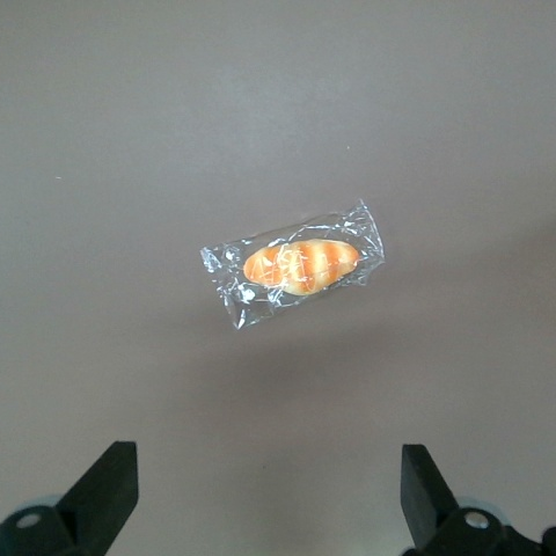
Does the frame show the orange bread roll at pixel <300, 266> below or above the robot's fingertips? above
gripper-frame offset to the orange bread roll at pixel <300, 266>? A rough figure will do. 1 centimetre right, 2 centimetres up, 33 centimetres forward
